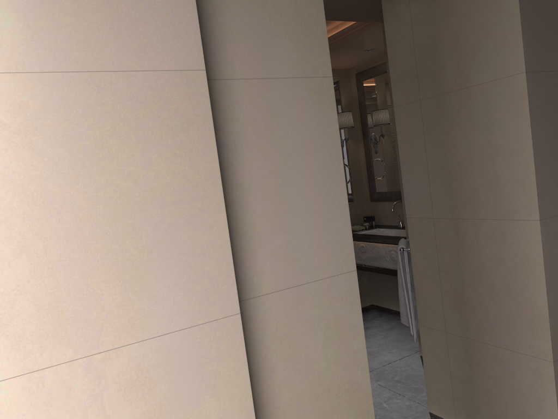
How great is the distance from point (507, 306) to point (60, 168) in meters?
2.06

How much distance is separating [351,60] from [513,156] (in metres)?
2.79

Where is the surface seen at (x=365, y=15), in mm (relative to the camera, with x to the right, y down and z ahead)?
(591, -1317, 3285)

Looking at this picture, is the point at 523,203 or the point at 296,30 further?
the point at 523,203

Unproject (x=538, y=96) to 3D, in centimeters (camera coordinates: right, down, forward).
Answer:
(111, -48, 208)

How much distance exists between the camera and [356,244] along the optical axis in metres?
4.53

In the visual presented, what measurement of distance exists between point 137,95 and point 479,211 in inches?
70.7

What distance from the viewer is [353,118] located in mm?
5054

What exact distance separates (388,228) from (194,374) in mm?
3708

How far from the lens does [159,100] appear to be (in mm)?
1169

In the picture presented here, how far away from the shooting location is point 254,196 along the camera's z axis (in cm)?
142

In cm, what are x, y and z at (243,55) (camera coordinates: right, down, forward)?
(-10, -44, 140)

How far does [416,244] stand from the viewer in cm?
275

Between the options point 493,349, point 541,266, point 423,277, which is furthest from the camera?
point 423,277

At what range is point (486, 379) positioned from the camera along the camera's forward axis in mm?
2463

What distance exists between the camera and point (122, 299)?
1.13 m

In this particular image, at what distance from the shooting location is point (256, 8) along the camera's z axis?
4.66 ft

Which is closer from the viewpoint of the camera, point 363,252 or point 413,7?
point 413,7

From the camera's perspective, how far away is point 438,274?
8.64 feet

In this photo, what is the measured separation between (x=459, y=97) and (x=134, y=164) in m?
1.76

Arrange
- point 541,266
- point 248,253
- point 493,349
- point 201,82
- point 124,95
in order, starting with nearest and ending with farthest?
point 124,95 → point 201,82 → point 248,253 → point 541,266 → point 493,349

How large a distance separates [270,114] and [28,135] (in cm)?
67

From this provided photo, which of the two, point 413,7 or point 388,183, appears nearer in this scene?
point 413,7
